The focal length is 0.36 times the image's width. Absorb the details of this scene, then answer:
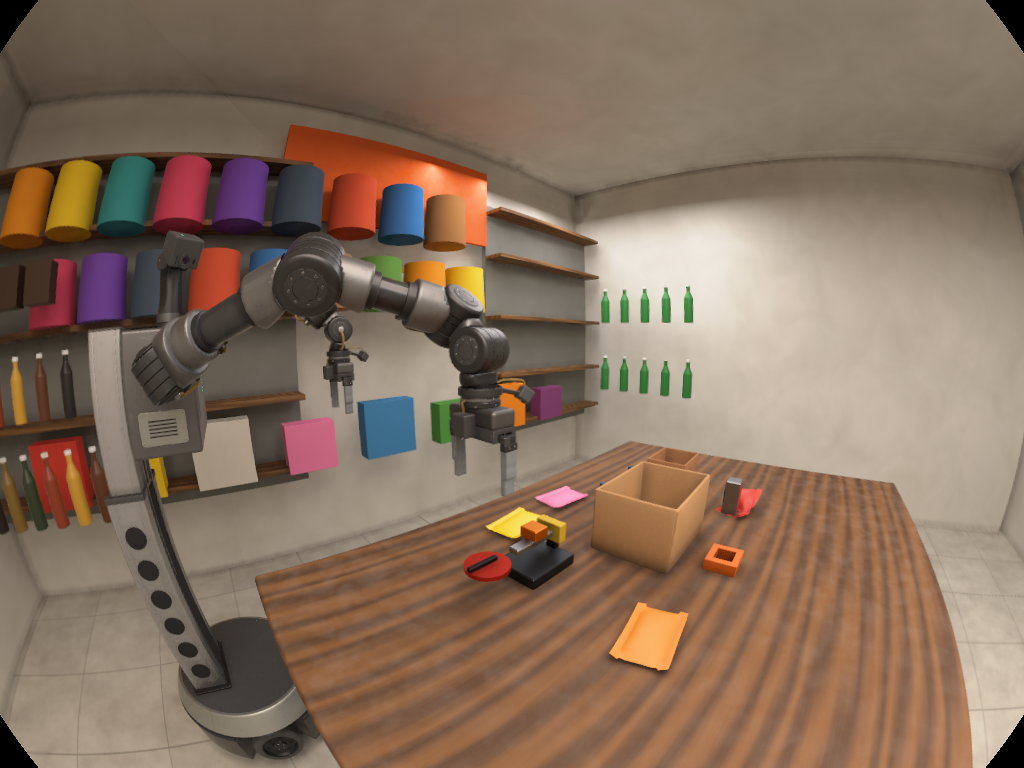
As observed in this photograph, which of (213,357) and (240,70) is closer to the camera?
(213,357)

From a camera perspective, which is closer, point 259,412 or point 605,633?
point 605,633

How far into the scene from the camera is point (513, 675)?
0.382 metres

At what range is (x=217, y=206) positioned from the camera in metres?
1.109

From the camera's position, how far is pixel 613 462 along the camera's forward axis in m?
1.256

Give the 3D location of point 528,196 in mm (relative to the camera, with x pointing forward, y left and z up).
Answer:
(2924, -144, 1637)

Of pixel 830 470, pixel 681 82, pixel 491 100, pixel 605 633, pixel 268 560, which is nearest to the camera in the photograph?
pixel 605 633

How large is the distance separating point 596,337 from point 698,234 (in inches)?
53.34

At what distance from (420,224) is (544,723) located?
2.056 m

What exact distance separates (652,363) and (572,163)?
183.7 centimetres

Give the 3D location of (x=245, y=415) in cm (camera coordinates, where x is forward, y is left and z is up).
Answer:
(141.0, 125.3, -14.8)

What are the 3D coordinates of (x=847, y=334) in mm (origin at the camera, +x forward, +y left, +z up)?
(1824, -2383, 352)

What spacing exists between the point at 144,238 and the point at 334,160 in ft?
3.662

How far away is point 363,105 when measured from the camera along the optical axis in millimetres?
1661

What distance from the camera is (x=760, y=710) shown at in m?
0.248

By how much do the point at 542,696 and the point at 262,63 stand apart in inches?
98.08

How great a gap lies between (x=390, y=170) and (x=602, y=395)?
2.621 meters

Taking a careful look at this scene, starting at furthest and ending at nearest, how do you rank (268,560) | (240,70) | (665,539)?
(268,560), (240,70), (665,539)

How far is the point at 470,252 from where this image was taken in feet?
8.379

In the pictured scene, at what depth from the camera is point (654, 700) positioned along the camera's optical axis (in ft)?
1.031

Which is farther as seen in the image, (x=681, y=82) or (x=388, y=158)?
(x=388, y=158)

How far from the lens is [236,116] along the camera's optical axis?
124.6 cm

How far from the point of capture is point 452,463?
2.604 meters
